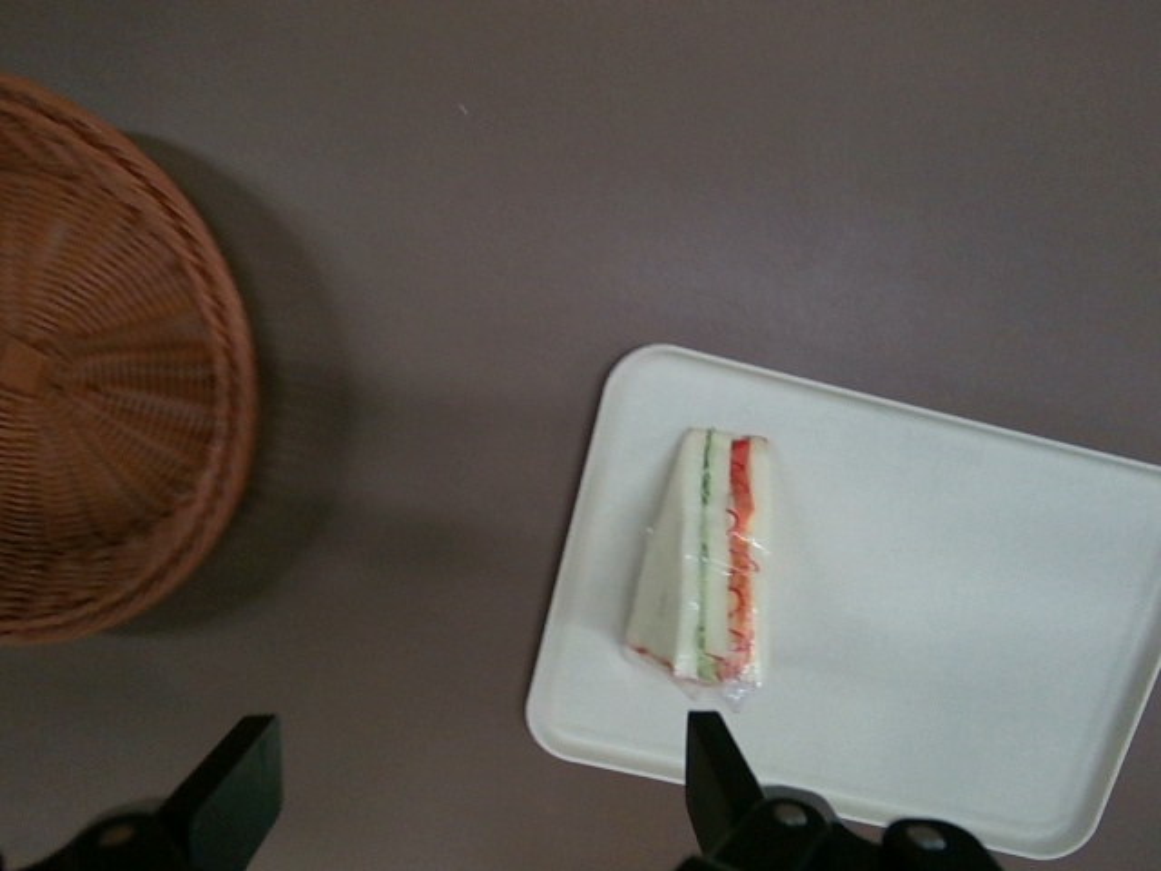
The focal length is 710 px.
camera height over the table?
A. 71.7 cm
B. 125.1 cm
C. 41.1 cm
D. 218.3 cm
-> C
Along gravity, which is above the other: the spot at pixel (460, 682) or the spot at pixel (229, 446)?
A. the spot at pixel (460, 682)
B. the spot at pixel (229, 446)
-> B
